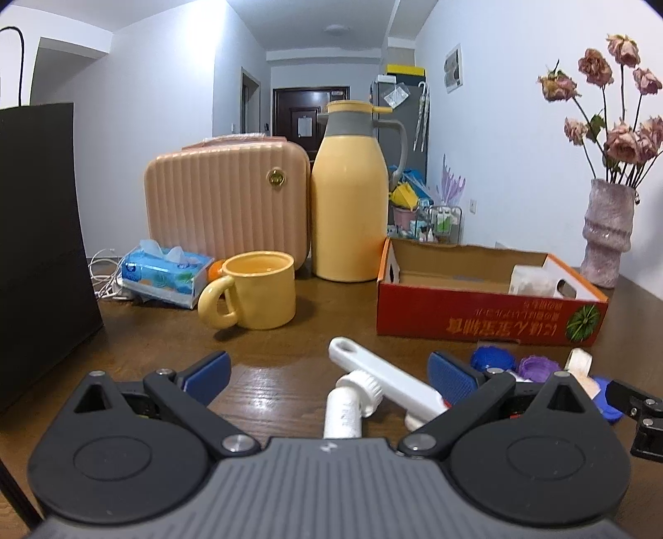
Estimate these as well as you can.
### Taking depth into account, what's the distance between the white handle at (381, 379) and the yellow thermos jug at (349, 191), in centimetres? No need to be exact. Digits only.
34

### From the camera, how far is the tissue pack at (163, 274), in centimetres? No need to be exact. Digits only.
42

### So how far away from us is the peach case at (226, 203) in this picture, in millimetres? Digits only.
504

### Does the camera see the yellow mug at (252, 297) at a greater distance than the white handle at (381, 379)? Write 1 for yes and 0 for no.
1

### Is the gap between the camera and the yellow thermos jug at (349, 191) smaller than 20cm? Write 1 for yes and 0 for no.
0

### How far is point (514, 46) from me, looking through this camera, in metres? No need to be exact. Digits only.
1.02

